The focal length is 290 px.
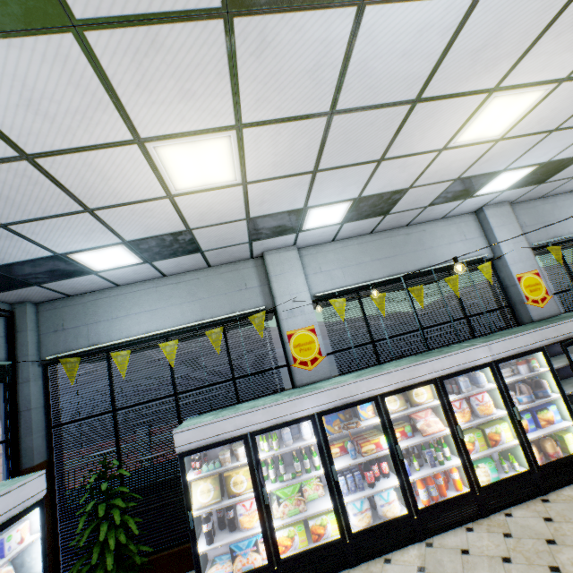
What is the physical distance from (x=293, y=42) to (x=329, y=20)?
0.27 m

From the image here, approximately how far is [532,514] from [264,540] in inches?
147

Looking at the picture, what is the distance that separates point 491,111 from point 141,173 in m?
3.95

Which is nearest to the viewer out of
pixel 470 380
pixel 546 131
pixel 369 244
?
pixel 546 131

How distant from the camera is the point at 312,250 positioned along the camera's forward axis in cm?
619

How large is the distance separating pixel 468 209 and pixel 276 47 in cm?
614

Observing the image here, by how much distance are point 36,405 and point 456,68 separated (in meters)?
7.44

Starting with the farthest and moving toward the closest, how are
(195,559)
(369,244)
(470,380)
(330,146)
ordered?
(369,244)
(470,380)
(195,559)
(330,146)

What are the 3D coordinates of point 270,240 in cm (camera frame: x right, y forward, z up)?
(-29, 533, 86)

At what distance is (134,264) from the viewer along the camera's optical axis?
4.87 meters

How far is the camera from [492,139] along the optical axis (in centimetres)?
388

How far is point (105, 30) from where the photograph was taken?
5.53 feet

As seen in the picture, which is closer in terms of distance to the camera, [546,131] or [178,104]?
[178,104]

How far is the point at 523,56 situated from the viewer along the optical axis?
2.65 metres

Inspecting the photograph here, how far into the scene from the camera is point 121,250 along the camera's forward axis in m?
4.27

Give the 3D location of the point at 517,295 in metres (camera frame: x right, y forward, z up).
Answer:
(4.96, 6.17, -0.20)

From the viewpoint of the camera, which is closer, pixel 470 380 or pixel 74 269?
pixel 74 269

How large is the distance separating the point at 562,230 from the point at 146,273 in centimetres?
940

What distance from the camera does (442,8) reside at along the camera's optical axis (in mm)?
2047

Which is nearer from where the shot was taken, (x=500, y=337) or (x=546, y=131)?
(x=546, y=131)

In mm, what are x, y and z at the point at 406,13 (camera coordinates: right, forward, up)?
(843, 2020, 1922)

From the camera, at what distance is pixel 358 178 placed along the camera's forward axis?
4.00 m

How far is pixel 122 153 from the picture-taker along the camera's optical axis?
8.43 feet
